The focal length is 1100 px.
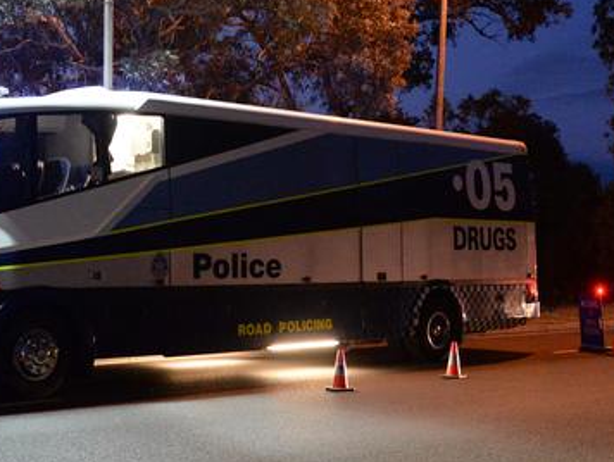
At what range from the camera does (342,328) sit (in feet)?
50.0

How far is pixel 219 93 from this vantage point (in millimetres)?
27281

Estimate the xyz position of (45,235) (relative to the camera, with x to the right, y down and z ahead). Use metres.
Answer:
(-2.83, 0.04, 12.07)

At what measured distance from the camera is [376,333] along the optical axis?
1574cm

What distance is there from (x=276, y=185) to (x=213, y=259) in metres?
1.49

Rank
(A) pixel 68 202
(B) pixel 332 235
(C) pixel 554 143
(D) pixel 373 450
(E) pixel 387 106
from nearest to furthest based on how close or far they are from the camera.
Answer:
(D) pixel 373 450
(A) pixel 68 202
(B) pixel 332 235
(E) pixel 387 106
(C) pixel 554 143

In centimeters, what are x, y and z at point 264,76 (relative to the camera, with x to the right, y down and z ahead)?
(-109, -399, 2844)

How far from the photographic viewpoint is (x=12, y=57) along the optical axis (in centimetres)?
2585

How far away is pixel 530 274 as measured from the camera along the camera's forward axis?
18.5 meters

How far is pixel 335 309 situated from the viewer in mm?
15119

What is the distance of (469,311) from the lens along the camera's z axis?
17147 millimetres

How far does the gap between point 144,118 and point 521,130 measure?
3326 cm

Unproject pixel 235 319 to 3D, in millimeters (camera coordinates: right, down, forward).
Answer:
(-885, 1099, 13783)

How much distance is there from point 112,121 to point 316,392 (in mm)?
3893

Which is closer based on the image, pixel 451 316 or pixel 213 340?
pixel 213 340

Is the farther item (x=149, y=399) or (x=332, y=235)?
(x=332, y=235)

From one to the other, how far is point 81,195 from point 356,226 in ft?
14.7

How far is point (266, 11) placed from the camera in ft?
88.6

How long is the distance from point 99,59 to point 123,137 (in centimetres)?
1394

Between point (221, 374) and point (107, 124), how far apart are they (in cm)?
399

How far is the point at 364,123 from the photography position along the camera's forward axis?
52.2 feet

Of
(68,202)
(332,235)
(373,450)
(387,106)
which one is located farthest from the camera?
(387,106)

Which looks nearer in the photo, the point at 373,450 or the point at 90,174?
the point at 373,450
